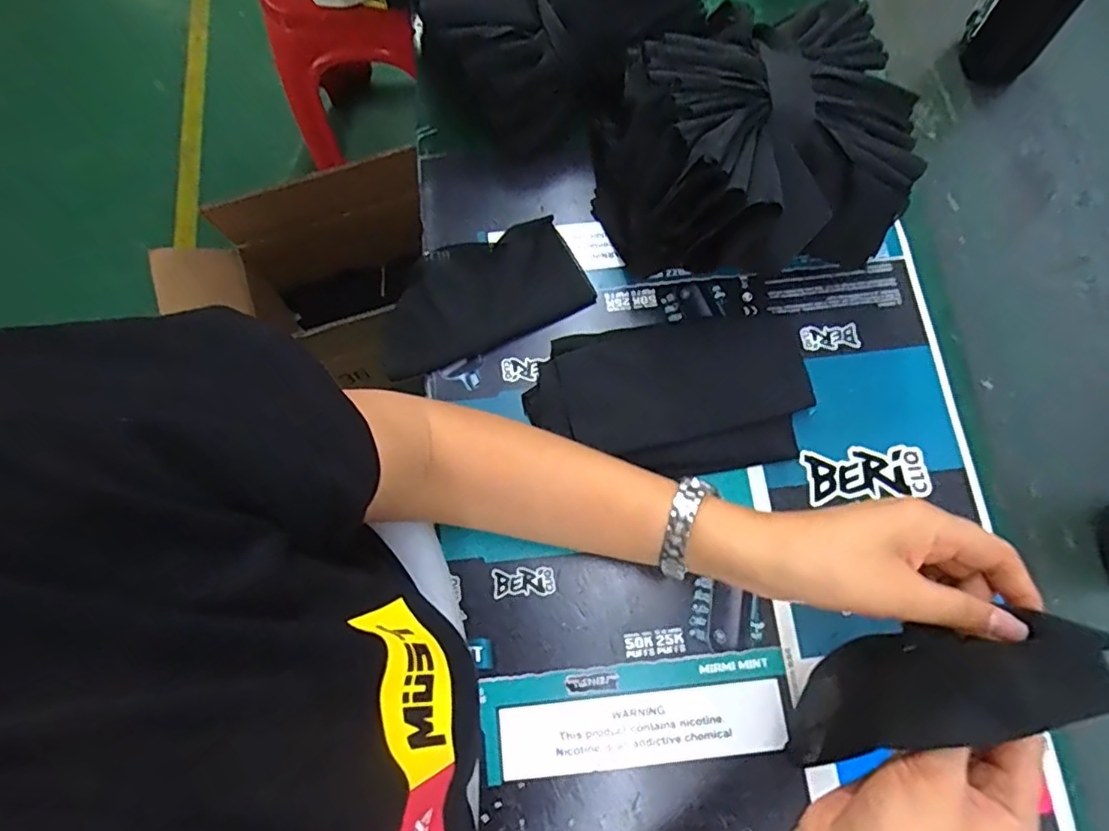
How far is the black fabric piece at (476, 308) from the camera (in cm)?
46.5
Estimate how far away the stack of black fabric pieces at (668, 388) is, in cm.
43.0
